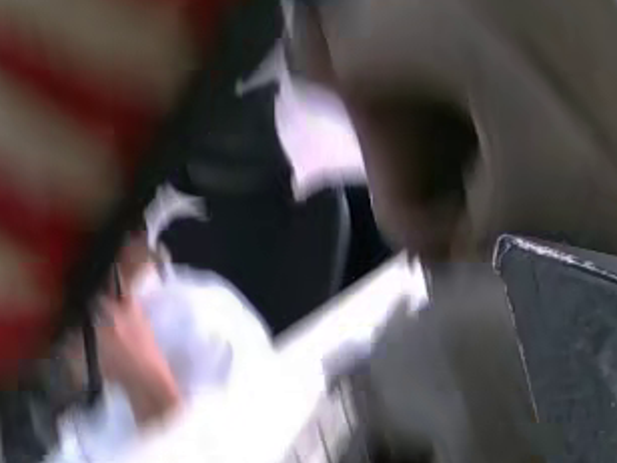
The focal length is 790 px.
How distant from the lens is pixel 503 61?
0.712ft

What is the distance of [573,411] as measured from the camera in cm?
9.1

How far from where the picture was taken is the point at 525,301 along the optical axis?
0.105 meters

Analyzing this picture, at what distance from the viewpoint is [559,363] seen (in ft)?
0.311

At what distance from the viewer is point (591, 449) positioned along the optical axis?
0.087m

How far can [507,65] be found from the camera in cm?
21.7
